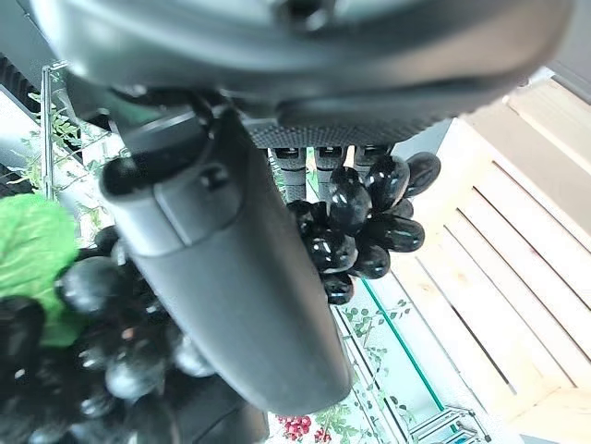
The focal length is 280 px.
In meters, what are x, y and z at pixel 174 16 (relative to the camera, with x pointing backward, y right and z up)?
(-0.044, -0.019, 0.034)

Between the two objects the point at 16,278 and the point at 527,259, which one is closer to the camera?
the point at 16,278

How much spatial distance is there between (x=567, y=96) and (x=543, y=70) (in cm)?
4.6

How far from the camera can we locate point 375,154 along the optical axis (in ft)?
0.411

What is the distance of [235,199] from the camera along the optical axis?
0.064 metres

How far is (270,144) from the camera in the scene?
0.287ft

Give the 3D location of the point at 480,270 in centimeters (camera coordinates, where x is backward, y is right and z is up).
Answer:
(-56.8, 37.9, -8.3)

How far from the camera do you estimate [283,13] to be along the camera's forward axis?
4.5 cm

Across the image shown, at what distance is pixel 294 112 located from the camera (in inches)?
2.48

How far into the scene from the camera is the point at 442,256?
0.645 meters

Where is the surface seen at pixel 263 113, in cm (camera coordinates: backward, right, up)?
(-6.5, -0.7, 2.7)

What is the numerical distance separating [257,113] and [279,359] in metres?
0.067

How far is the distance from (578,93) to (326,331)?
0.424 metres

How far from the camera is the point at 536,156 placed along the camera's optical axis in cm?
28.4

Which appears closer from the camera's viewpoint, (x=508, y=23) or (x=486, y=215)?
(x=508, y=23)

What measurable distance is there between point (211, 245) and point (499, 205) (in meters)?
0.530

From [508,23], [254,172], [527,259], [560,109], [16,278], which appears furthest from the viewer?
[527,259]

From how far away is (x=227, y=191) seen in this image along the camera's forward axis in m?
0.062

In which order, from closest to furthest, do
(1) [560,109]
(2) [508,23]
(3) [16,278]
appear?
(2) [508,23]
(3) [16,278]
(1) [560,109]

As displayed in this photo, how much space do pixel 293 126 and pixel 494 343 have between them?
0.679 metres

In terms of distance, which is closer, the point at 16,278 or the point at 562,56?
the point at 16,278

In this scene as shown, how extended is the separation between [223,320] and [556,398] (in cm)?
65.7

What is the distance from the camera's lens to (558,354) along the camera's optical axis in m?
0.474
